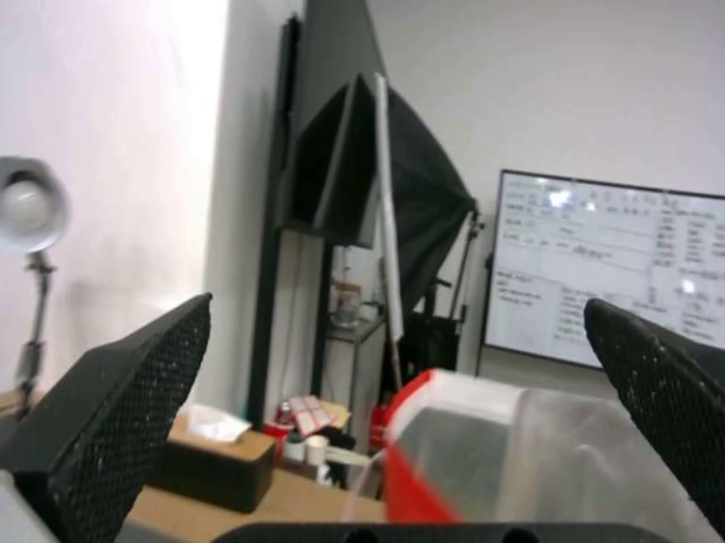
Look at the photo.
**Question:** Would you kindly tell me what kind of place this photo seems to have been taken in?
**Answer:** It looks like an indoor workspace or lab with pale walls.

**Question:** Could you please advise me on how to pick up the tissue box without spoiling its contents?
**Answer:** Grip the box gently by its sides and keep it upright, without touching the tissue sticking out of the top.

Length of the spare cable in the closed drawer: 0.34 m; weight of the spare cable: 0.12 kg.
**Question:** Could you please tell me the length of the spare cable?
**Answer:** It is 0.34 m.

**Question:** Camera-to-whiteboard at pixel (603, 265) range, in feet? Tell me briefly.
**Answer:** Estimated at 8.0 feet.

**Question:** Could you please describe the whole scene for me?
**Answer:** Two dark, textured gripper fingers frame a cluttered indoor workspace. A tissue box and various small items sit on a wooden-looking surface to the left, with a blurry red and whitish object nearby in front. Behind them are a large black fabric piece that looks like a photo light's softbox, and a whiteboard covered in handwriting.

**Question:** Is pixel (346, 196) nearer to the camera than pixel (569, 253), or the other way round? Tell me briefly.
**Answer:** Pixel (346, 196), it seems.

